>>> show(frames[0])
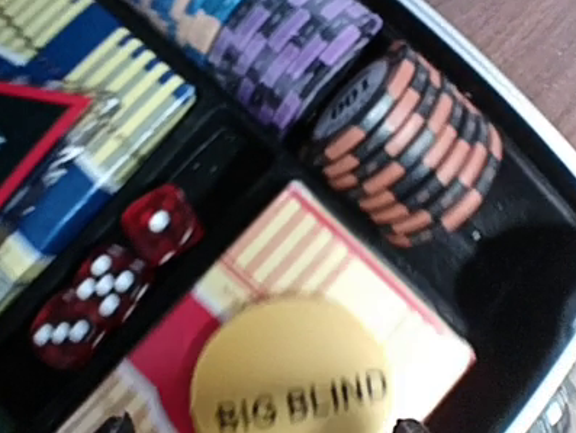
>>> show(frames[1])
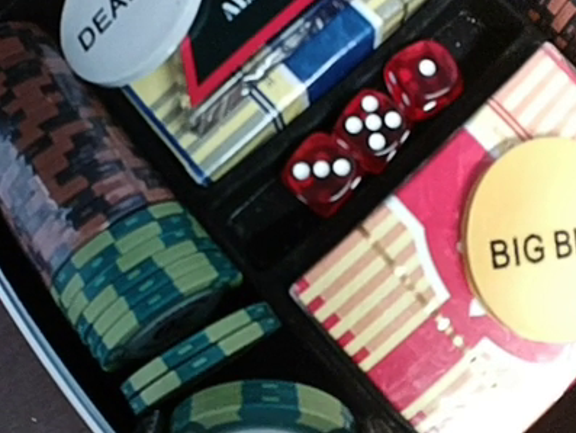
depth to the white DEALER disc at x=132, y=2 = 11 centimeters
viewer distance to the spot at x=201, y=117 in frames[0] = 12 centimeters
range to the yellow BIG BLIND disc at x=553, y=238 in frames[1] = 10 centimeters
